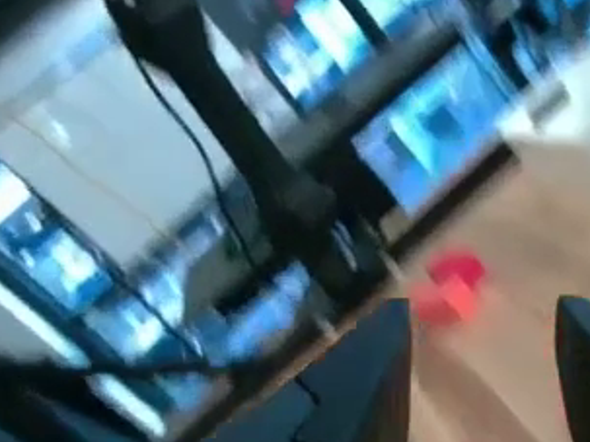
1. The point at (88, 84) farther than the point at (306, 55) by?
I'd say 55 centimetres.
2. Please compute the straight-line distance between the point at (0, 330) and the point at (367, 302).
342 centimetres or so.
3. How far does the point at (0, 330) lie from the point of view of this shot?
Approximately 375 centimetres.
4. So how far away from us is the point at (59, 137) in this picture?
Close to 363 centimetres.
